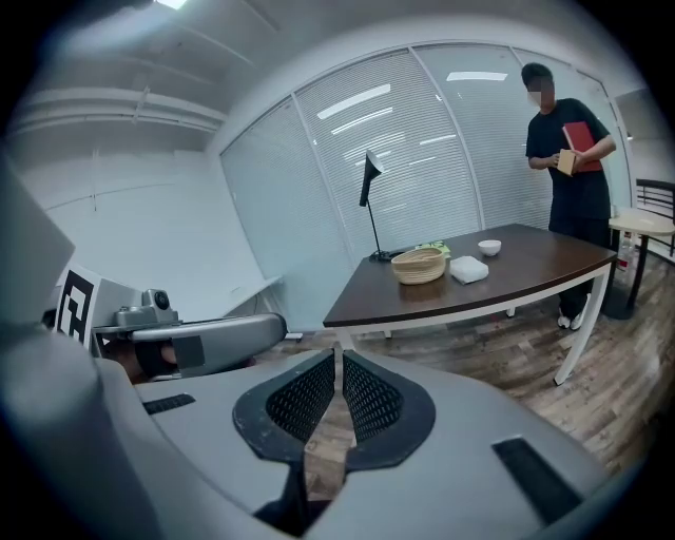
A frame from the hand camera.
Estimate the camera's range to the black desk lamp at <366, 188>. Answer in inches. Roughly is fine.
It's about 34 in away.

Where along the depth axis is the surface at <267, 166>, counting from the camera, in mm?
1268 mm.

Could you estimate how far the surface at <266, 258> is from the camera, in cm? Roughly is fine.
I'd say 164 cm.

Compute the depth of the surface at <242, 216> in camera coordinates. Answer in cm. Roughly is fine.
Looks like 154 cm.

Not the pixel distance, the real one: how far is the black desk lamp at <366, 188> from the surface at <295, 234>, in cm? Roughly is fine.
Somewhere around 81 cm.

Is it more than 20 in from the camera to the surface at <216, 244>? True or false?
True

